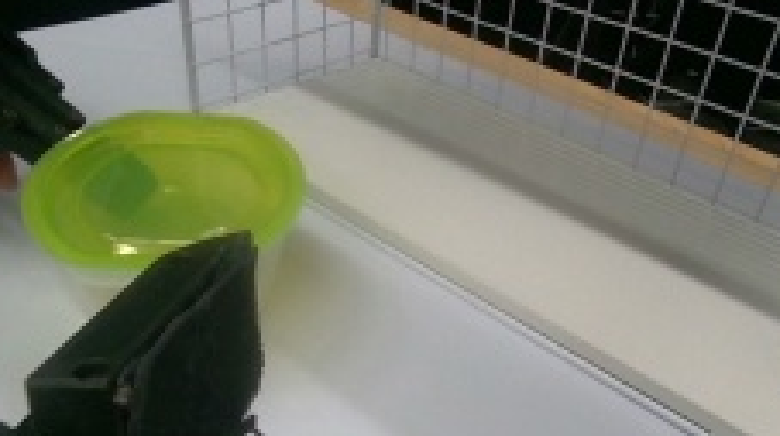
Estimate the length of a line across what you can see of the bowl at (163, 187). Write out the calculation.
Physical size ~ 10.9 cm
Opposite edges: (22, 217), (301, 160)
Size in pixels = sqrt((301 - 22)**2 + (217 - 160)**2) = 285 px
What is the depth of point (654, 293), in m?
0.349
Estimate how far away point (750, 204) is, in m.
0.446
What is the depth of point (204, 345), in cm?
7.8
